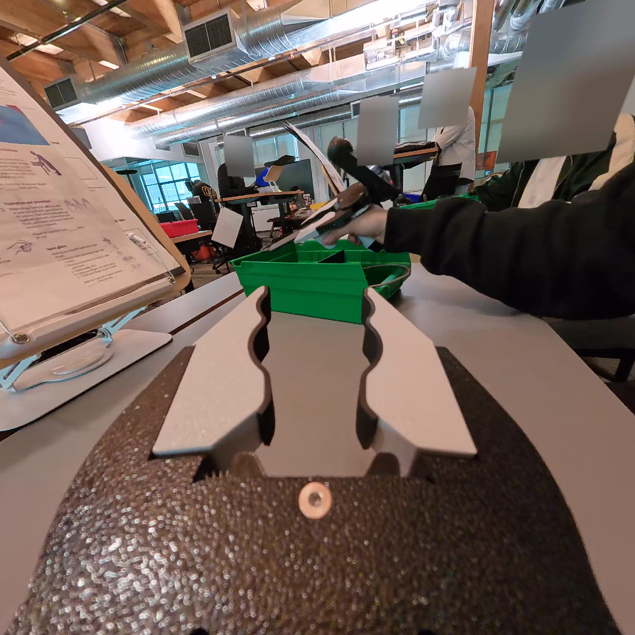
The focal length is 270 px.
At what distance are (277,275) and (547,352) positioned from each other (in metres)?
0.39

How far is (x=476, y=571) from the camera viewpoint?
0.137 ft

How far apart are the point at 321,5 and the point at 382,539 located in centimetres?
423.9

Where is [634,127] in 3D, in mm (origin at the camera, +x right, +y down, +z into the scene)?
(871, -521, 731)

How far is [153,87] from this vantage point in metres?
3.75

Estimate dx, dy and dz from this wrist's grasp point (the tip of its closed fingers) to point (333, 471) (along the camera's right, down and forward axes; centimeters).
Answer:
(1.3, 13.4, 5.4)

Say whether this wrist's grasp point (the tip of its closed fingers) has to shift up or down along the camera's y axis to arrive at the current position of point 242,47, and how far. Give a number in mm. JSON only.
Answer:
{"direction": "up", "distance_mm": 3103}

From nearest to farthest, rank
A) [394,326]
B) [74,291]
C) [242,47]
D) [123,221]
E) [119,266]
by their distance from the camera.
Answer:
[394,326] < [74,291] < [119,266] < [123,221] < [242,47]

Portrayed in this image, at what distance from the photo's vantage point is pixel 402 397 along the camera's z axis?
7.5 centimetres

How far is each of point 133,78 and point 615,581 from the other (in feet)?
18.04

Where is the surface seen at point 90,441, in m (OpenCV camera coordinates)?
(-0.227, 0.124, 0.266)

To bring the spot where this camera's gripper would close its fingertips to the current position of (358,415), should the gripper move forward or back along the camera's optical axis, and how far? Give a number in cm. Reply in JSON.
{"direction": "back", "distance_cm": 7.3}

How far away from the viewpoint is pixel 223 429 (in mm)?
67

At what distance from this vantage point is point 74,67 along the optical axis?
4.43 meters

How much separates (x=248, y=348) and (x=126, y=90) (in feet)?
18.27

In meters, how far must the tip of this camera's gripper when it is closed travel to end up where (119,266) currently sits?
0.36

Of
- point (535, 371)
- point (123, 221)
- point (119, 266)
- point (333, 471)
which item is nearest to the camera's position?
point (333, 471)

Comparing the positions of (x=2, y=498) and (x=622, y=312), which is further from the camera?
(x=622, y=312)

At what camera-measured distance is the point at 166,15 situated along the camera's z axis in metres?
3.33

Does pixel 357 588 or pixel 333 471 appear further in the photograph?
pixel 333 471

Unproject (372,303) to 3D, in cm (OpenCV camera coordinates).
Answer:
(2.5, -0.6, 11.9)

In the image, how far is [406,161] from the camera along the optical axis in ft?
8.87

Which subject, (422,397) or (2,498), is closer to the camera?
(422,397)

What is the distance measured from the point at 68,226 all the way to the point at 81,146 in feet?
0.55

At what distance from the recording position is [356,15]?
2.78 meters

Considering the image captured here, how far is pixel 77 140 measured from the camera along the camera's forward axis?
1.352 ft

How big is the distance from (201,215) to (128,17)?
2.64 m
